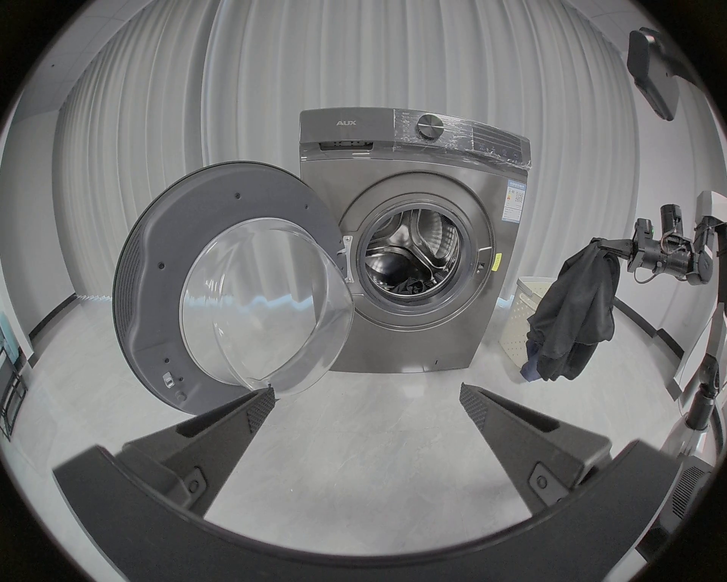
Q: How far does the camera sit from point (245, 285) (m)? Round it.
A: ~0.26 m
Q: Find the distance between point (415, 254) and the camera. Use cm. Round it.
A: ~80 cm
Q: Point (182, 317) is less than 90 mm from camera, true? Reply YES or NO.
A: NO
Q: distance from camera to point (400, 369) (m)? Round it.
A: ~0.72 m
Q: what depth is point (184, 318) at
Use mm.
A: ~193 mm
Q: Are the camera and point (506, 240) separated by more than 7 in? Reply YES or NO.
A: YES
